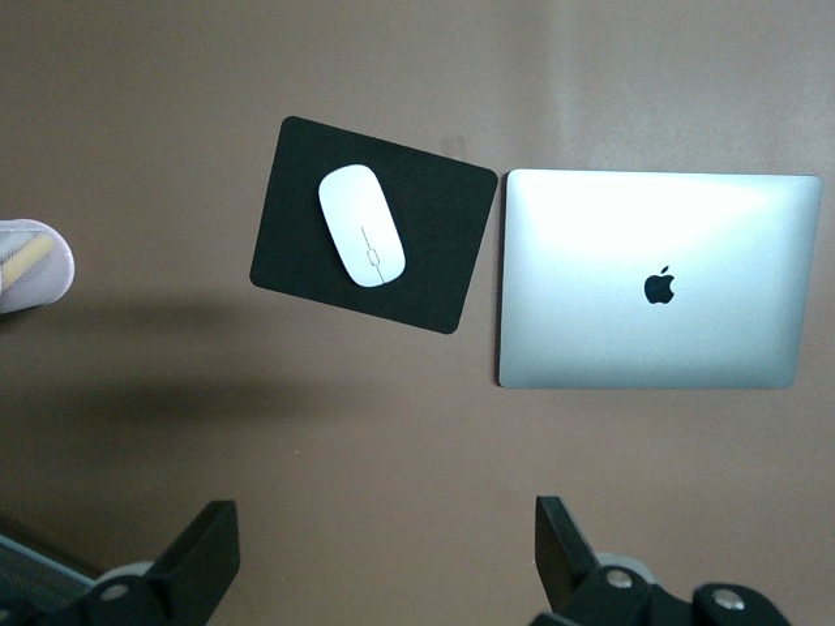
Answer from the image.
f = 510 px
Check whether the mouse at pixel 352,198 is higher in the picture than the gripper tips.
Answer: yes
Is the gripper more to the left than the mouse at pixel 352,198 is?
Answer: no
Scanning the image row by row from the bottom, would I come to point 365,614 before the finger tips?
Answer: yes
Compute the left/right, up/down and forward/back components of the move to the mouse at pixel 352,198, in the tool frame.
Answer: left by 5.2 cm / up by 14.4 cm / forward by 30.5 cm
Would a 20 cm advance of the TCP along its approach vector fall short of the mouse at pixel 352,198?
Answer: yes
